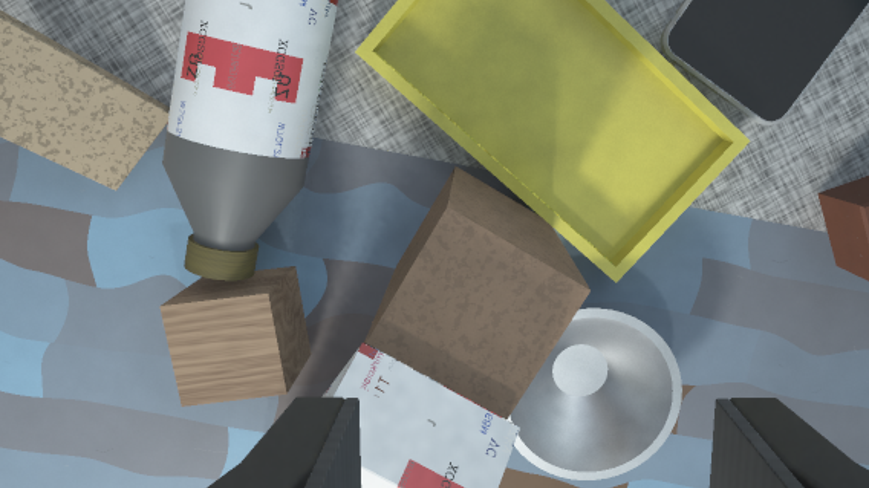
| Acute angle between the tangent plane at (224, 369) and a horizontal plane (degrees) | 0 |
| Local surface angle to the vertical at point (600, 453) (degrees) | 35 |
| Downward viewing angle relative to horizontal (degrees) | 77 |
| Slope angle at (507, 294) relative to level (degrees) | 0 |
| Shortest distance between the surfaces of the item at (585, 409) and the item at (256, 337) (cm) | 9.5 |
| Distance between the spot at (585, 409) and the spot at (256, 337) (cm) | 16.7 |
